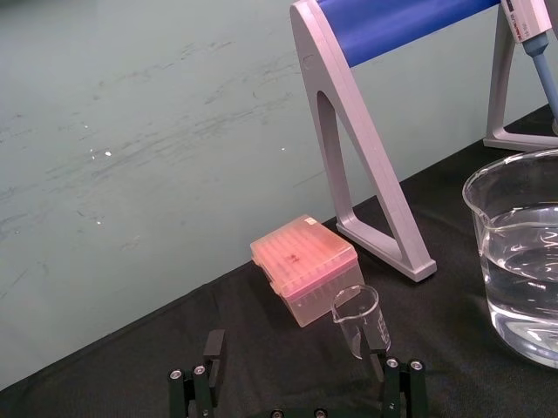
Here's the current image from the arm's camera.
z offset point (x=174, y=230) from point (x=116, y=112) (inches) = 4.3
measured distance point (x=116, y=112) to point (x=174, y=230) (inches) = 9.3
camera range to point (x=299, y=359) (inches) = 11.2
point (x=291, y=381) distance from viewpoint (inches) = 10.6
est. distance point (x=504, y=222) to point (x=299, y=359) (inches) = 7.2
